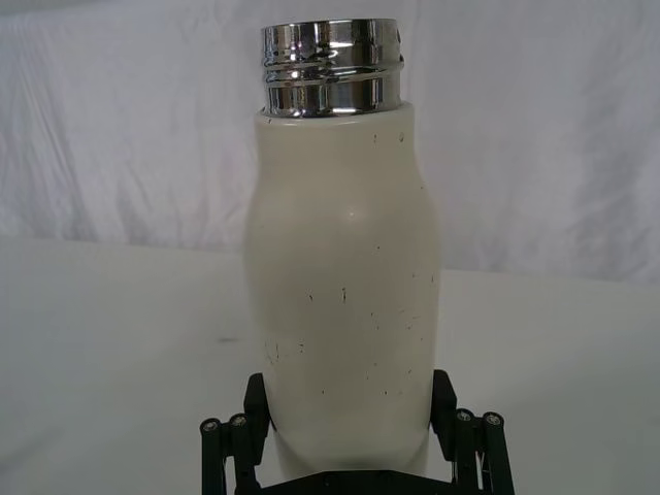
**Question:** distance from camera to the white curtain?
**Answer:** The depth is 411 millimeters.

